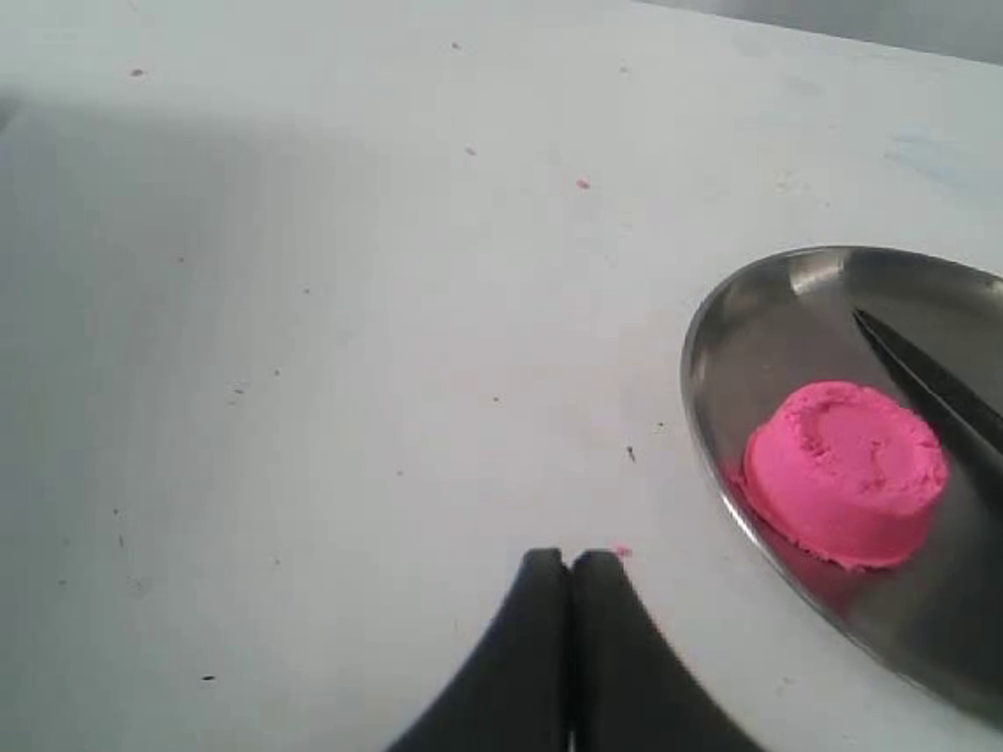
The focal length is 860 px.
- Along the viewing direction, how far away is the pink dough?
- 11.9 inches
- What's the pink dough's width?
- 2.8 inches
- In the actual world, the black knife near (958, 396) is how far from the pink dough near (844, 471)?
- 4.9 inches
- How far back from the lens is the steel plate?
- 15.6 inches
